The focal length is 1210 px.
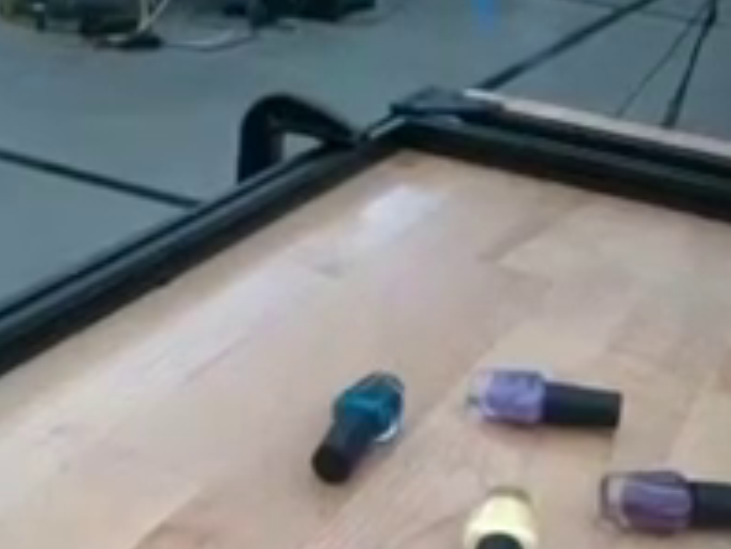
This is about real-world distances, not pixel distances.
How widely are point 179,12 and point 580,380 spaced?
4.842 metres

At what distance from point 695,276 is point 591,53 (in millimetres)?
4138

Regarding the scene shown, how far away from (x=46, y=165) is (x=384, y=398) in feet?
9.938

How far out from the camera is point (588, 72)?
435.6 centimetres

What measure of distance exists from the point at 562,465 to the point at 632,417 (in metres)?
0.055

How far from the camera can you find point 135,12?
15.775 ft

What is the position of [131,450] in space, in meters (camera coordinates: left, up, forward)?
(0.088, -0.067, 0.451)

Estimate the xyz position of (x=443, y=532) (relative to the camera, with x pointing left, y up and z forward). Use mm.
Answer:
(-28, -91, 416)

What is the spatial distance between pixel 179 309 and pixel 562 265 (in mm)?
212

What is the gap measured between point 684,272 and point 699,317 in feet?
0.205

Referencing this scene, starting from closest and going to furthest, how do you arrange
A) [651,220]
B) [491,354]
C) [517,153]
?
1. [491,354]
2. [651,220]
3. [517,153]

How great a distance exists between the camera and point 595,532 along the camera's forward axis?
0.422 meters

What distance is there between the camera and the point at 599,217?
2.409 feet

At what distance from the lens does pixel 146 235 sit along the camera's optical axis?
60.4cm

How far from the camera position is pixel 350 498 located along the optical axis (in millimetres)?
430

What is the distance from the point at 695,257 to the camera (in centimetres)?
68.0

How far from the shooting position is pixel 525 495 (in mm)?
417

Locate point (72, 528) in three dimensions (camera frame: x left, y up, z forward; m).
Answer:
(0.099, -0.086, 0.401)

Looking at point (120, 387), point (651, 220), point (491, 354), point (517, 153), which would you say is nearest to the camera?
point (120, 387)

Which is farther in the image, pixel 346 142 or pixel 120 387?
pixel 346 142

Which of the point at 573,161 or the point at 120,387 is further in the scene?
the point at 573,161

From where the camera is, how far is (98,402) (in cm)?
48.3
